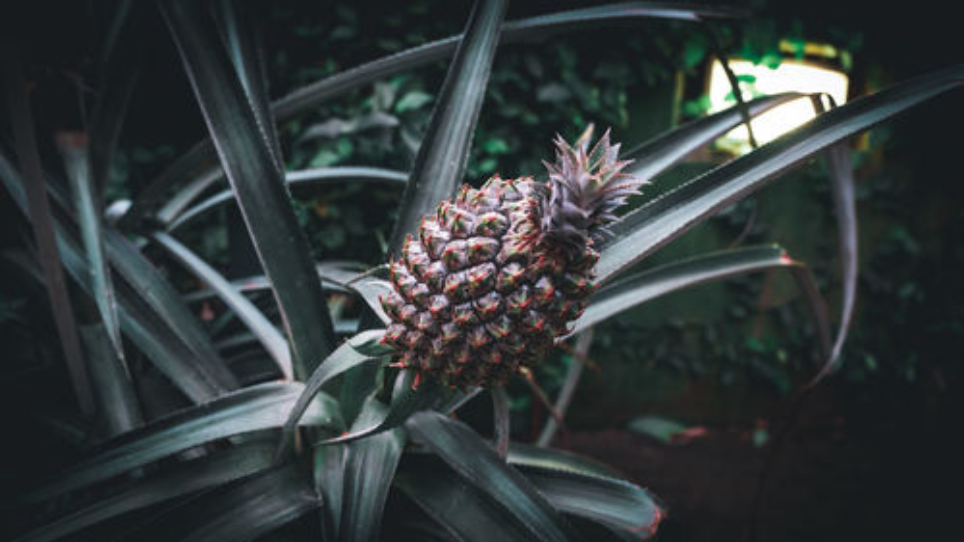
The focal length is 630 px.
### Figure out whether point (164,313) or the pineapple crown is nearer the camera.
It looks like the pineapple crown is nearer.

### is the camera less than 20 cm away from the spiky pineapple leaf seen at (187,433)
no

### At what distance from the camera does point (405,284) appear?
That's 41.9 cm.

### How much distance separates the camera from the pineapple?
39.8 cm.

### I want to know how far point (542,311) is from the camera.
Maybe 39.9 cm.

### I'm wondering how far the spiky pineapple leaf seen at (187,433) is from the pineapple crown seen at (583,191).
My estimate is 32.6 cm.

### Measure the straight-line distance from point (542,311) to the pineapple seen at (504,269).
It's about 3.6 cm.

